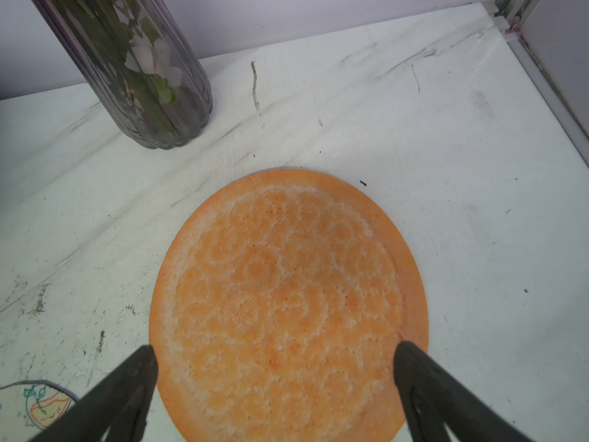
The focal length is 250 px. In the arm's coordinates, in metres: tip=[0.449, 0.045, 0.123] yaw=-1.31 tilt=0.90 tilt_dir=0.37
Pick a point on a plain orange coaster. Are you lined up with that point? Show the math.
Plain orange coaster: at (287, 286)
Where the gripper would land if lowered straight down: (292, 348)
Gap right in the image ~ -0.002 m
Gap up in the image ~ 0.042 m
Image right, in the arm's axes = (cos(yaw), sin(yaw)) = (cos(-1.31), sin(-1.31)) = (0.258, -0.966)
Image up, in the arm's axes = (-sin(yaw), cos(yaw)) = (0.966, 0.258)
Move = gap right * image right + gap up * image up = -0.002 * (0.258, -0.966) + 0.042 * (0.966, 0.258) = (0.040, 0.013) m
Goal = tip + move = (0.449, 0.045) + (0.040, 0.013) = (0.489, 0.058) m
Length of the move = sqrt(0.040**2 + 0.013**2) = 0.042 m
Lined up (within 0.02 m)? 0.042 >= 0.02, so no
